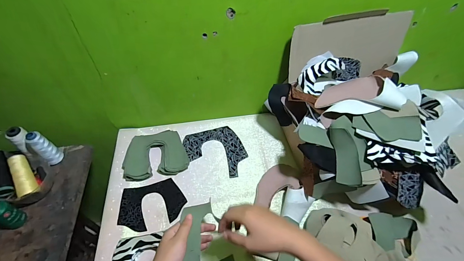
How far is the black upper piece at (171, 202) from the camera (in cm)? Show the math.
Opposite edges: (118, 216), (187, 200)
Actual span ≈ 17.9 cm
Apparent span = √((187 − 118)² + (216 − 200)²) = 71 px
Focal length ≈ 240 px
Depth = focal length × actual span ÷ apparent span = 240 × 17.9 ÷ 71 = 60.5 cm
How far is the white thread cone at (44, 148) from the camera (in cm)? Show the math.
Opposite edges: (28, 132), (60, 162)
Actual span ≈ 11.8 cm
Apparent span = √((60 − 28)² + (162 − 132)²) = 44 px
Depth = focal length × actual span ÷ apparent span = 240 × 11.8 ÷ 44 = 64.4 cm
